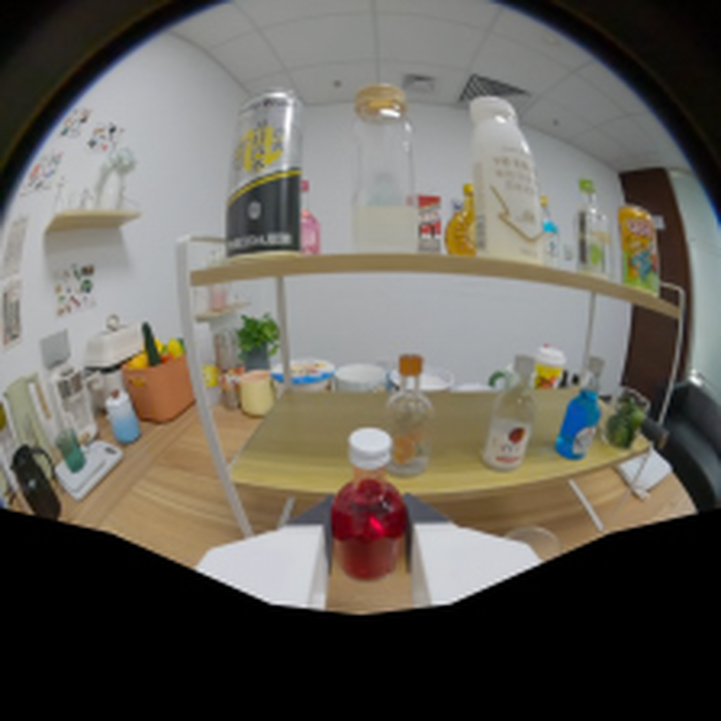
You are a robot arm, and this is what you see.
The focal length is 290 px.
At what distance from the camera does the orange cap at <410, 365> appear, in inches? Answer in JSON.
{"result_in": 7.8}
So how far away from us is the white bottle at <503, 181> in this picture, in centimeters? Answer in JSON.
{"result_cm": 13.9}
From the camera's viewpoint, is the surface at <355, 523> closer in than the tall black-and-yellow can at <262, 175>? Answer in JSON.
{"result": true}
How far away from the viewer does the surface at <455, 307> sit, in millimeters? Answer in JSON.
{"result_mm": 1919}
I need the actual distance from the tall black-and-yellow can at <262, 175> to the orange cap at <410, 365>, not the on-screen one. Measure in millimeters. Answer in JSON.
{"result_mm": 167}
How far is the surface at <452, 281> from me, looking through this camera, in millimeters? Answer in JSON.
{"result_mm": 1866}
